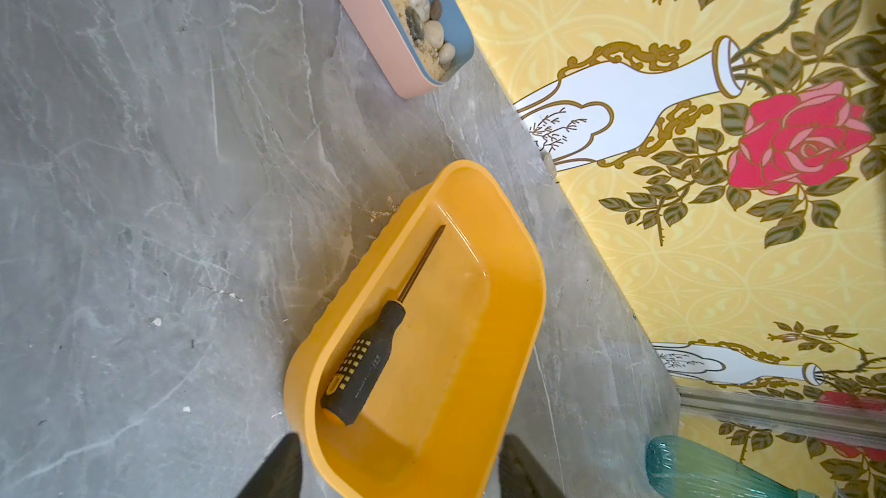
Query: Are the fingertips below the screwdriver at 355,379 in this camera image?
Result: yep
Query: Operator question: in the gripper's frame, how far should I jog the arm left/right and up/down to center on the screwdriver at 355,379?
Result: left by 28 mm; down by 100 mm
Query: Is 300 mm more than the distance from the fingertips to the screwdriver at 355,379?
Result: yep
